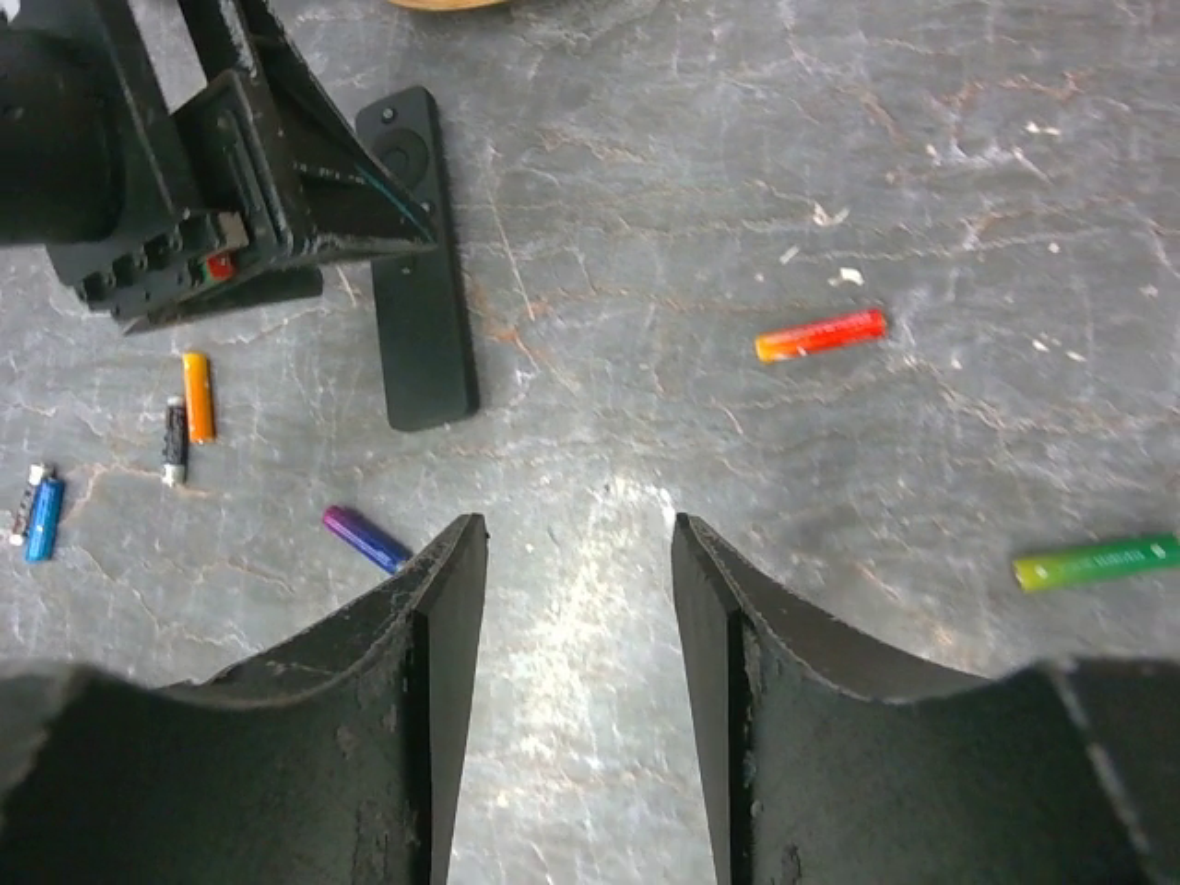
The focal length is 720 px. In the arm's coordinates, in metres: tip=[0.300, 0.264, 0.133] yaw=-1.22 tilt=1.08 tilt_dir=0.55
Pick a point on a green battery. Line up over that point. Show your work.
Green battery: pixel (1097, 563)
Going straight down, the gripper lands at: (692, 544)
Offset right in the picture ~ 0.123 m
Offset up in the picture ~ -0.008 m
Picture right, in the arm's axes = (cos(yaw), sin(yaw)) = (cos(-1.22), sin(-1.22)) = (0.344, -0.939)
Picture up, in the arm's axes = (-sin(yaw), cos(yaw)) = (0.939, 0.344)
Move = offset right * picture right + offset up * picture up = 0.123 * (0.344, -0.939) + (-0.008) * (0.939, 0.344) = (0.035, -0.118) m
New position = tip + move = (0.300, 0.264) + (0.035, -0.118) = (0.335, 0.146) m
Length of the move = sqrt(0.035**2 + (-0.118)**2) = 0.123 m
Lined up before moving (within 0.02 m)? 0.123 >= 0.02, so no
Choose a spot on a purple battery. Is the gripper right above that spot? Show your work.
Purple battery: pixel (364, 539)
Going straight down, the gripper lands at: (692, 544)
Offset right in the picture ~ -0.139 m
Offset up in the picture ~ 0.005 m
Picture right, in the arm's axes = (cos(yaw), sin(yaw)) = (cos(-1.22), sin(-1.22)) = (0.344, -0.939)
Picture up, in the arm's axes = (-sin(yaw), cos(yaw)) = (0.939, 0.344)
Move = offset right * picture right + offset up * picture up = -0.139 * (0.344, -0.939) + 0.005 * (0.939, 0.344) = (-0.043, 0.132) m
New position = tip + move = (0.300, 0.264) + (-0.043, 0.132) = (0.257, 0.396) m
Length of the move = sqrt((-0.043)**2 + 0.132**2) = 0.139 m
Lined up (within 0.02 m)? 0.139 >= 0.02, so no
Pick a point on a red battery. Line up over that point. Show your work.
Red battery: pixel (821, 332)
Going straight down, the gripper lands at: (692, 544)
Offset right in the picture ~ 0.050 m
Offset up in the picture ~ 0.071 m
Picture right, in the arm's axes = (cos(yaw), sin(yaw)) = (cos(-1.22), sin(-1.22)) = (0.344, -0.939)
Picture up, in the arm's axes = (-sin(yaw), cos(yaw)) = (0.939, 0.344)
Move = offset right * picture right + offset up * picture up = 0.050 * (0.344, -0.939) + 0.071 * (0.939, 0.344) = (0.084, -0.023) m
New position = tip + move = (0.300, 0.264) + (0.084, -0.023) = (0.384, 0.241) m
Length of the move = sqrt(0.084**2 + (-0.023)**2) = 0.087 m
Lined up before moving (within 0.02 m)? 0.087 >= 0.02, so no
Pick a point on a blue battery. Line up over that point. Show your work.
Blue battery: pixel (41, 511)
Going straight down, the gripper lands at: (692, 544)
Offset right in the picture ~ -0.337 m
Offset up in the picture ~ 0.022 m
Picture right, in the arm's axes = (cos(yaw), sin(yaw)) = (cos(-1.22), sin(-1.22)) = (0.344, -0.939)
Picture up, in the arm's axes = (-sin(yaw), cos(yaw)) = (0.939, 0.344)
Move = offset right * picture right + offset up * picture up = -0.337 * (0.344, -0.939) + 0.022 * (0.939, 0.344) = (-0.095, 0.324) m
New position = tip + move = (0.300, 0.264) + (-0.095, 0.324) = (0.205, 0.588) m
Length of the move = sqrt((-0.095)**2 + 0.324**2) = 0.338 m
Lined up before moving (within 0.02 m)? 0.338 >= 0.02, so no
